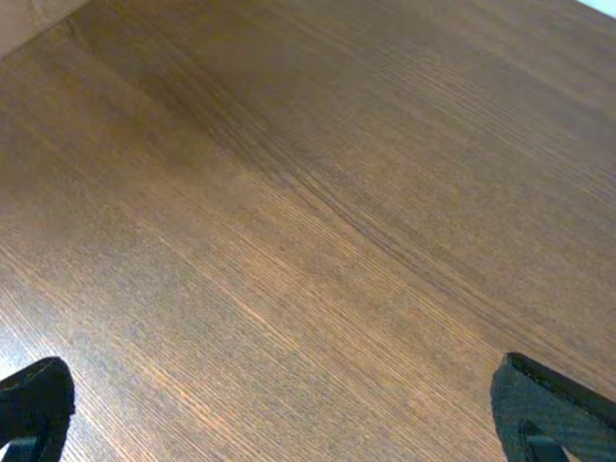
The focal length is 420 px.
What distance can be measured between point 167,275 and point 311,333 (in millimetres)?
119

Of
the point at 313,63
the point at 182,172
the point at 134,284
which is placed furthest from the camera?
the point at 313,63

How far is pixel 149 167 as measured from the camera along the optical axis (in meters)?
0.358

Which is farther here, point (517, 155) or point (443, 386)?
point (517, 155)

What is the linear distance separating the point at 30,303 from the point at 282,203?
209 millimetres

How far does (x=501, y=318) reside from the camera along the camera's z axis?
328 millimetres

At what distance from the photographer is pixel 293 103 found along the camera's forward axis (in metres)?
0.401

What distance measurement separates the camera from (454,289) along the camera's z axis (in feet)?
1.099

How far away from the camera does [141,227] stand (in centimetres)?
33.4

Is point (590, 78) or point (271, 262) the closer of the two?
point (271, 262)

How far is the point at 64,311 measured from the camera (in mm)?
301

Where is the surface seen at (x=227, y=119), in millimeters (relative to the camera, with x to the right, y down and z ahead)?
(-75, -104, 387)

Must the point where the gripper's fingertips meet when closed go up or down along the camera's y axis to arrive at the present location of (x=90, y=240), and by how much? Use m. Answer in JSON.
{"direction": "up", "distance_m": 0.026}

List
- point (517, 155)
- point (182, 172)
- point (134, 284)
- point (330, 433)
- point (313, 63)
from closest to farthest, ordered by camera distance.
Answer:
point (330, 433)
point (134, 284)
point (182, 172)
point (517, 155)
point (313, 63)

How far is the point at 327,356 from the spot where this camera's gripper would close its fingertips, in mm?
218

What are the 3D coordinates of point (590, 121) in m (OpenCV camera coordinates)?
(0.280, -0.109, 0.421)

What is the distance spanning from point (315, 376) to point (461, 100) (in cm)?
30.1

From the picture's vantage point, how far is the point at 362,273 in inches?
13.14

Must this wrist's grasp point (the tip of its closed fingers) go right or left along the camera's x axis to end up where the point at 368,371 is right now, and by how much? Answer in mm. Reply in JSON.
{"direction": "right", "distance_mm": 49}

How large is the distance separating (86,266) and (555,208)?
1.304 ft

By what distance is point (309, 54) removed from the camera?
1.410ft

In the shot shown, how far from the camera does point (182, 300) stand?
0.312 m

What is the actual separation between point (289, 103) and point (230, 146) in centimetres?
7.5

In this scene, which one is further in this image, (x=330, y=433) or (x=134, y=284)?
(x=134, y=284)

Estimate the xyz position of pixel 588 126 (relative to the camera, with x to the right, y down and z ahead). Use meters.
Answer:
(0.275, -0.103, 0.418)

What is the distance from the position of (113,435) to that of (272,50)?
1.219 feet

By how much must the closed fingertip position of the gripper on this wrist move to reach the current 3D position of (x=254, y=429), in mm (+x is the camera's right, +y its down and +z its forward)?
(-31, 101, 185)
